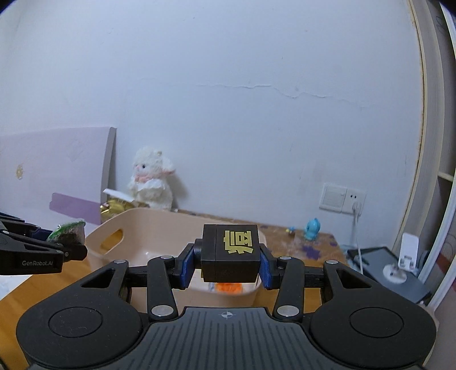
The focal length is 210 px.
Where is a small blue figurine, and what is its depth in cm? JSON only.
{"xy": [312, 228], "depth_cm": 63.7}
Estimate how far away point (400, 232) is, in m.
0.655
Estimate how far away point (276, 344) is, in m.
0.044
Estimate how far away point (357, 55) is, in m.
0.512
